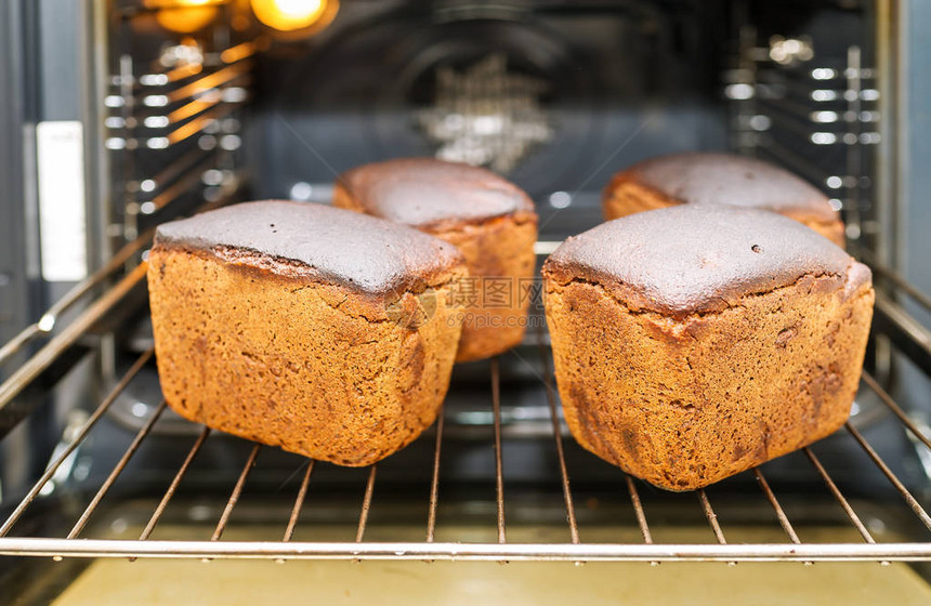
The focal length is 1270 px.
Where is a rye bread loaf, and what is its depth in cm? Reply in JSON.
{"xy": [706, 338], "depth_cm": 69.2}
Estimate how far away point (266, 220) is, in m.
0.761
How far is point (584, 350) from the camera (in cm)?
74.6
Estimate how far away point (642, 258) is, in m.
0.712
